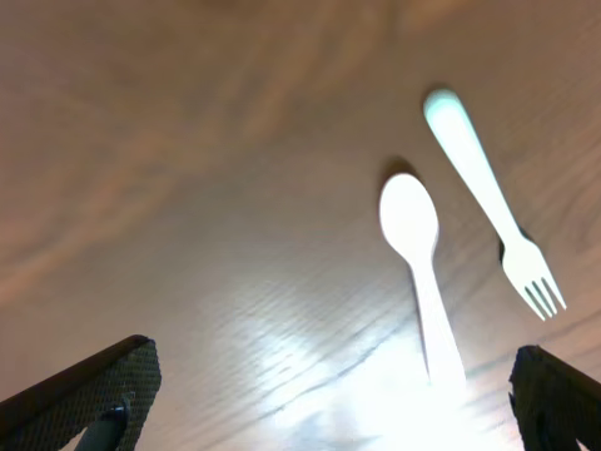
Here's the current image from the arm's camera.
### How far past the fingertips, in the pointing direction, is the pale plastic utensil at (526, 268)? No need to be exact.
Estimated 16 centimeters.

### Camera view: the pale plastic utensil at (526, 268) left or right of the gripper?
right

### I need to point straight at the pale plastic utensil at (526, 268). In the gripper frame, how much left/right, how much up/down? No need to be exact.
You'd move 13 centimeters to the right and 7 centimeters down.

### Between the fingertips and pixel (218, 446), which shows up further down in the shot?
In the shot, pixel (218, 446) appears further down.

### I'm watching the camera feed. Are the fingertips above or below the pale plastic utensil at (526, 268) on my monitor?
In the photo, the fingertips are below the pale plastic utensil at (526, 268).

